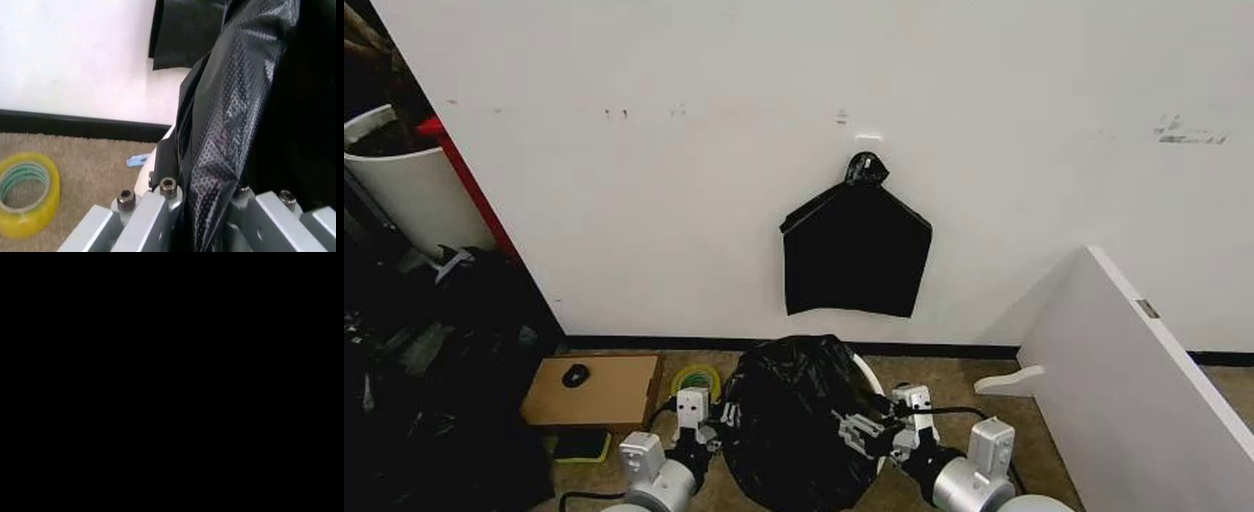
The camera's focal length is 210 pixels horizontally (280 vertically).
Operator: Straight-line distance, the point at (242,209) to the point at (56,24) in cm?
Robot: ~41.5cm
Operator: How much distance separates the camera from the point at (69,154) in cm?
Robot: ~50.0cm
Operator: Tell me if the point at (73,197) is nearer to the camera than 26cm. Write 1 for yes and 0 for no.
Robot: 0
Operator: What depth does the camera see the point at (117,145) at in cm?
Robot: ~55.5cm
Operator: Which one is more in the foreground, the point at (56,24) or the point at (90,188)?
Robot: the point at (56,24)
Operator: Length of the straight line joining the point at (73,197) and the point at (90,188) in cm?
Robot: ~3.7cm
Operator: Depth estimate for the point at (203,220), please. Measure in cm.
Robot: ~8.2cm
